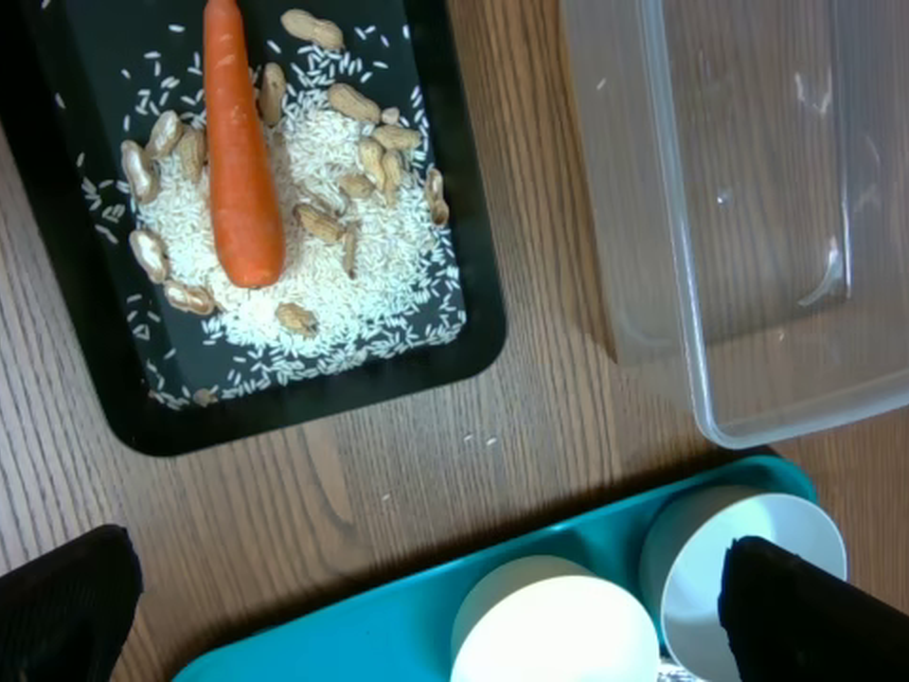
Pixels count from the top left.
If someone wants to set a spoon beside the carrot at pixel <247, 216> on the same side as the gripper, which side, right or left, in the camera's view should they use?
[1] right
[2] left

[1] right

Bucketing x into two bins where bin 0 is the right half, which does the part of the black tray at pixel <27, 38> fall in, column 0 or column 1?
[1] column 0
[2] column 1

[2] column 1

If this photo were rotated 90 degrees clockwise, would the black tray at pixel <27, 38> end up nearer the bottom or top?
[1] bottom
[2] top

[2] top

